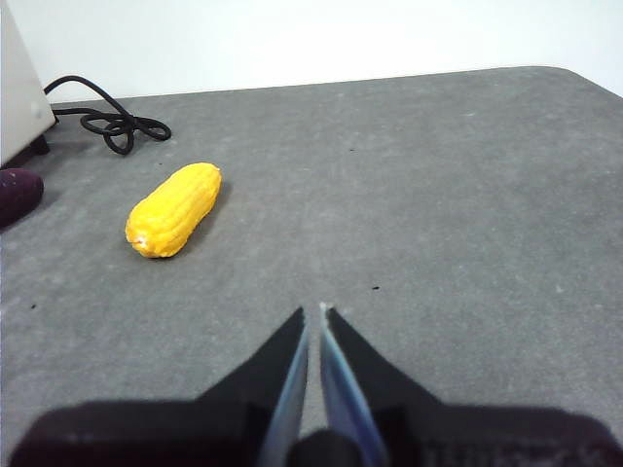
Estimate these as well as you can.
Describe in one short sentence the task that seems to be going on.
The gripper seems to be about to pick up an object from the grey surface, though it isn't holding anything yet.
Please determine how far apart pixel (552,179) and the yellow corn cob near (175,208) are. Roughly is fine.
Approx. 343 mm
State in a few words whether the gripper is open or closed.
Closed, or nearly closed.
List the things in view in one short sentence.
In view are a yellow corn-like object, a dark purple object at the left edge, a black cable, part of a white object, a grey surface and the gripper.
